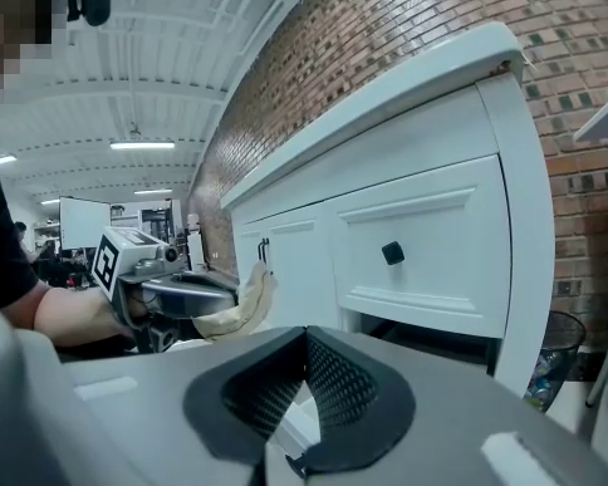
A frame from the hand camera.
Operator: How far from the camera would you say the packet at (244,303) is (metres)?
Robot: 0.165 metres
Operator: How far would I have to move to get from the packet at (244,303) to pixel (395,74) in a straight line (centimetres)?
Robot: 32.6 centimetres
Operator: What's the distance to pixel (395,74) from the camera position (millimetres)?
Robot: 182 millimetres
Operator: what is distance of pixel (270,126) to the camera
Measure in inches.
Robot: 53.6 inches
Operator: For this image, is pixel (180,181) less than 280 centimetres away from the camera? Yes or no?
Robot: No
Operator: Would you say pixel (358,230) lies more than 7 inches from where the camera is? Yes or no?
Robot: Yes
